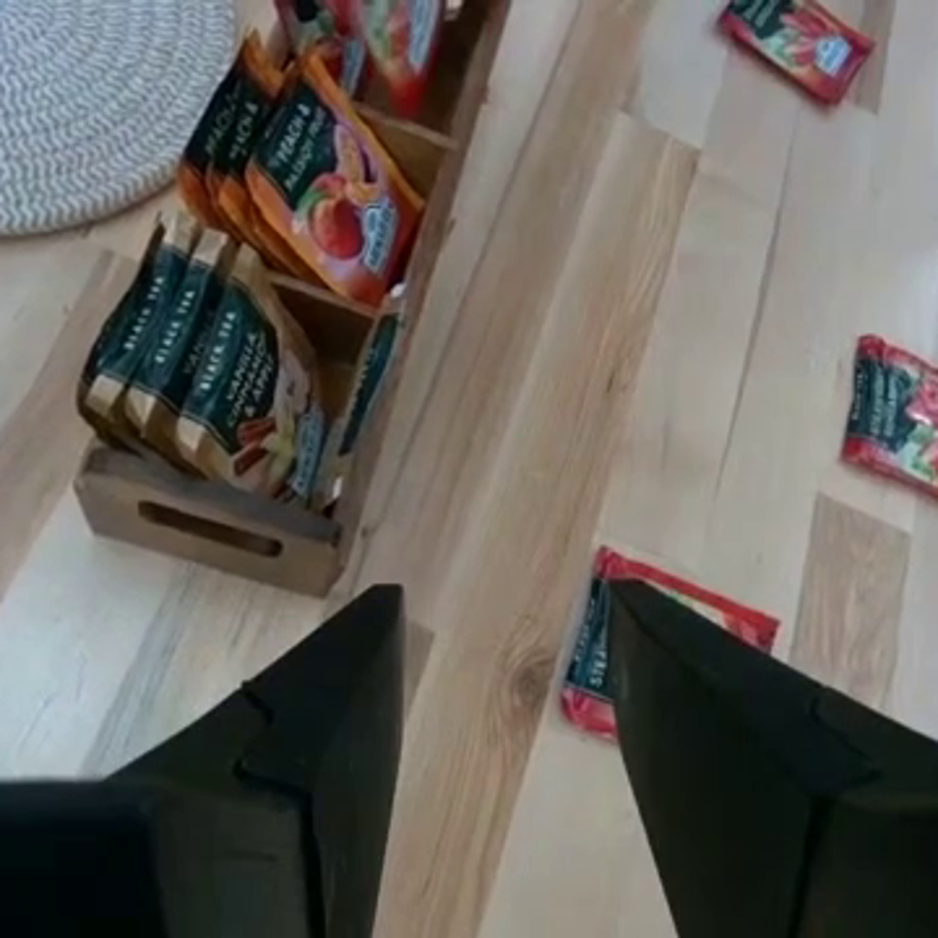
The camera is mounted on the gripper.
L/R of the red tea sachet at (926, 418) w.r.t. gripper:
Right
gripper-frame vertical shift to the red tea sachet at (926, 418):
Down 0.05 metres
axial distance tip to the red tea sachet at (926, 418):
0.26 metres
